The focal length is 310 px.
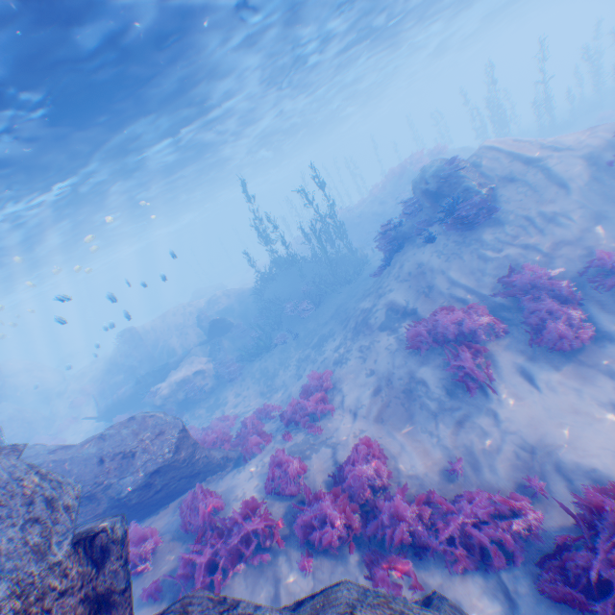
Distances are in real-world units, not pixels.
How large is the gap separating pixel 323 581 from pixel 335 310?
12899mm

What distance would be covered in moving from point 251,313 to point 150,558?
677 inches

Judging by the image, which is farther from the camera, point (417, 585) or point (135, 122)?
point (135, 122)

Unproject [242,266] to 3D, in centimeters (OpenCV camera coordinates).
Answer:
(-1264, -796, 5991)

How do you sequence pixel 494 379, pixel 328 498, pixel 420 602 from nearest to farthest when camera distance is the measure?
pixel 420 602
pixel 328 498
pixel 494 379

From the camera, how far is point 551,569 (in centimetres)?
446

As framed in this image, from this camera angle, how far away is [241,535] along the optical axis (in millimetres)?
6227

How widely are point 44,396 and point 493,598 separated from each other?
39.7 m

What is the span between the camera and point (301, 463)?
779 cm

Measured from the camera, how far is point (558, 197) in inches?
386

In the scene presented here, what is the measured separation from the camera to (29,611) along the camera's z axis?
10.9 ft

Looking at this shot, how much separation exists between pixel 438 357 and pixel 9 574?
9.12m

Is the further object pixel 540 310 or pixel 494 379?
pixel 540 310

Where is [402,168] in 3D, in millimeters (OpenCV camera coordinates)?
(7782, -11416, 25281)

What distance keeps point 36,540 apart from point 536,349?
1018 centimetres

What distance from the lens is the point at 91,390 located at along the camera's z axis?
86.0ft

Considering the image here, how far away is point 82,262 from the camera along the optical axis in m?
43.3

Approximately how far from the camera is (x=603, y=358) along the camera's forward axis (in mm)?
7078

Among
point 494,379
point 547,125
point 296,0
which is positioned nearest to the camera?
point 494,379

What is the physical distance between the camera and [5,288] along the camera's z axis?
33.0 meters

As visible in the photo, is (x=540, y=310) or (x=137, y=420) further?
(x=137, y=420)

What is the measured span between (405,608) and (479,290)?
8672mm

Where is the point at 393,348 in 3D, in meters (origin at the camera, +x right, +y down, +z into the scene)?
(2.90, 1.38, 10.36)
